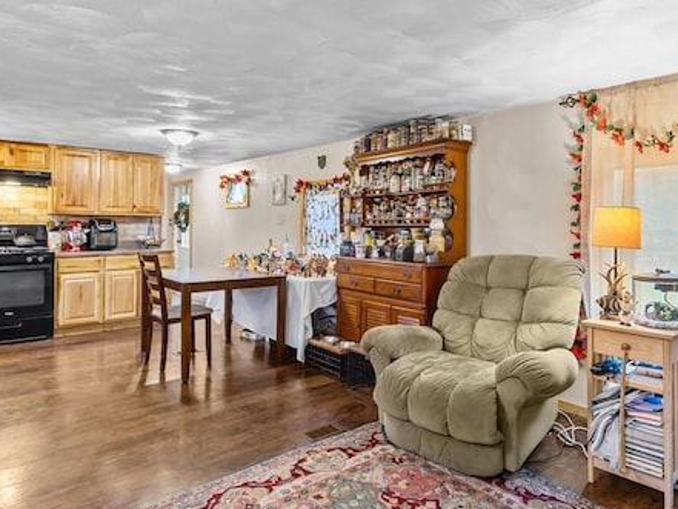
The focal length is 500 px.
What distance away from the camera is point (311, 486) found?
98.2 inches

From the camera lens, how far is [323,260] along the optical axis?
196 inches

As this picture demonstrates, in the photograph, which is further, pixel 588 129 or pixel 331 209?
pixel 331 209

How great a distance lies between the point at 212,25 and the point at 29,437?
104 inches

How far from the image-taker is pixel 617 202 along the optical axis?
3.02 m

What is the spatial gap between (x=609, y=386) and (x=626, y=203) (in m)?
1.11

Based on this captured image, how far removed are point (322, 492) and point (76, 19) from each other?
2470 millimetres

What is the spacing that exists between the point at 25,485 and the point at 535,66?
3.45 m

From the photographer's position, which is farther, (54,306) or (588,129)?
(54,306)

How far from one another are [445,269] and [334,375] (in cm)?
129

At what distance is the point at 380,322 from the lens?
4.19 metres

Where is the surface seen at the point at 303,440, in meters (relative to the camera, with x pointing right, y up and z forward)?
(-0.20, -1.10, 3.03)

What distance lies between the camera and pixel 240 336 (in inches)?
227

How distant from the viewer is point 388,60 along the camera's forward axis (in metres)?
2.71

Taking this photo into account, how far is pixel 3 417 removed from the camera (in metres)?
3.46

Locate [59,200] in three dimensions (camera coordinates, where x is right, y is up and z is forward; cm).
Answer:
(-325, 64, 598)

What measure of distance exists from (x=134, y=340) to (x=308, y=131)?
2980 millimetres

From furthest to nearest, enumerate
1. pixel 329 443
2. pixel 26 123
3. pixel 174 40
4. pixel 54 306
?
pixel 54 306 > pixel 26 123 > pixel 329 443 > pixel 174 40

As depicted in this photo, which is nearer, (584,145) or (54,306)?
(584,145)

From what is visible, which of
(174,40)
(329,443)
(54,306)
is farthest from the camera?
(54,306)

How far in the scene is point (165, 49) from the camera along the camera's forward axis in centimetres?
265

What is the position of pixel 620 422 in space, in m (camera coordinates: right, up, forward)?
(1.41, -0.84, 2.45)

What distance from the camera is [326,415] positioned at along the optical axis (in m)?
3.41
